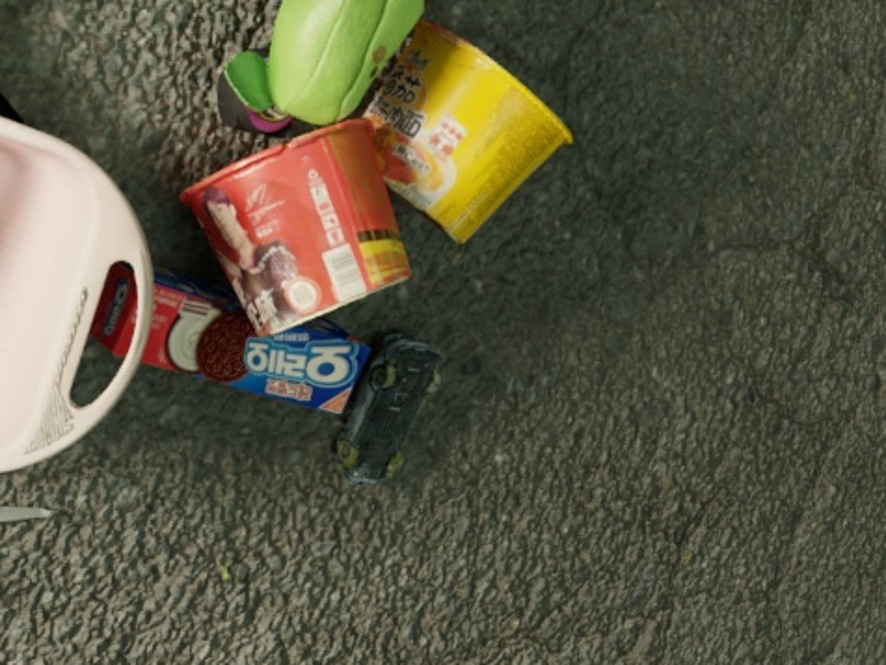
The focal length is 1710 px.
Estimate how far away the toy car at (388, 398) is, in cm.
128.2
